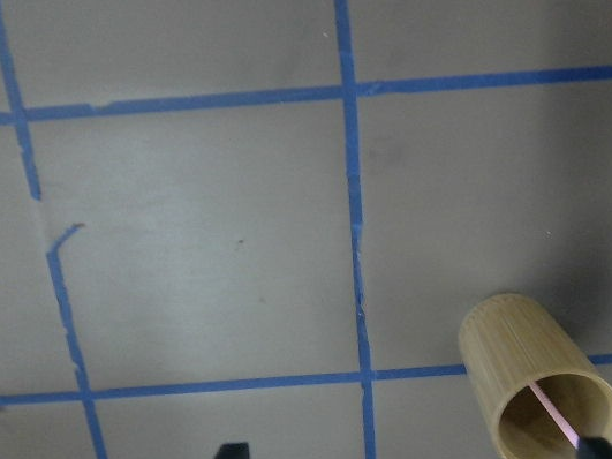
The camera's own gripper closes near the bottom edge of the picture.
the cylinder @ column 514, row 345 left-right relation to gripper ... right
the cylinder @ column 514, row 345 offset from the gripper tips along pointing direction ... 222 mm
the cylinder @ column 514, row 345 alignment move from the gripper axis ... 91 mm right; 25 mm down
